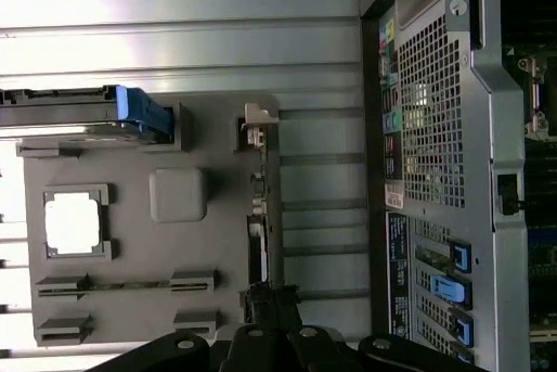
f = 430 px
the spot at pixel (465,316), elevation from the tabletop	0.140 m
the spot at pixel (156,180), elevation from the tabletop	0.144 m
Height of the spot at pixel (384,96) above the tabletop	0.020 m
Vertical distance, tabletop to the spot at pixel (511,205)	0.171 m
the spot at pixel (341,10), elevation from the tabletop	0.000 m
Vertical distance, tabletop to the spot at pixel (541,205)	0.017 m
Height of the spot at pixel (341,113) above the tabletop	0.000 m
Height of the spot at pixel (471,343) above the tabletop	0.146 m
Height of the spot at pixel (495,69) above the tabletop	0.154 m
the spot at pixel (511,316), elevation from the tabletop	0.167 m
